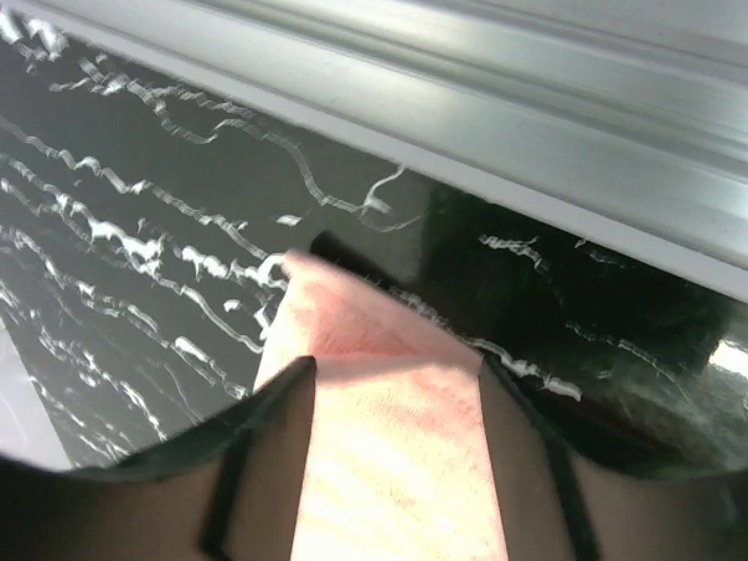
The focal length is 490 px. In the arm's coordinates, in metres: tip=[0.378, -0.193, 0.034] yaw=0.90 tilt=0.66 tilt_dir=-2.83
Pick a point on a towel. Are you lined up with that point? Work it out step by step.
Towel: pixel (398, 509)
Where the gripper would land if it went straight down: (412, 351)
Offset right in the image ~ -0.006 m
Offset up in the image ~ -0.080 m
Image right, in the arm's axes = (cos(yaw), sin(yaw)) = (cos(0.90), sin(0.90)) = (0.622, 0.783)
Image up, in the arm's axes = (-sin(yaw), cos(yaw)) = (-0.783, 0.622)
Move = offset right * image right + offset up * image up = -0.006 * (0.622, 0.783) + (-0.080) * (-0.783, 0.622) = (0.059, -0.054) m
Target = tip + move = (0.378, -0.193) + (0.059, -0.054) = (0.437, -0.247) m
Length of the move = sqrt(0.059**2 + (-0.054)**2) = 0.080 m
Lined up (within 0.02 m)? 0.080 >= 0.02, so no
